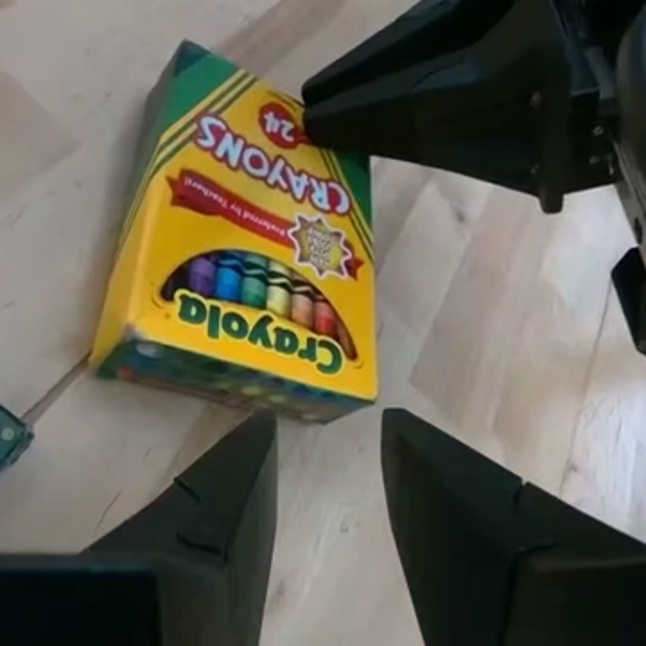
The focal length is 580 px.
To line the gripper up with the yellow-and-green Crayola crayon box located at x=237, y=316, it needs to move 2 cm to the left.
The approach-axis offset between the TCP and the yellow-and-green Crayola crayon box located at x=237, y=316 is 4 cm.
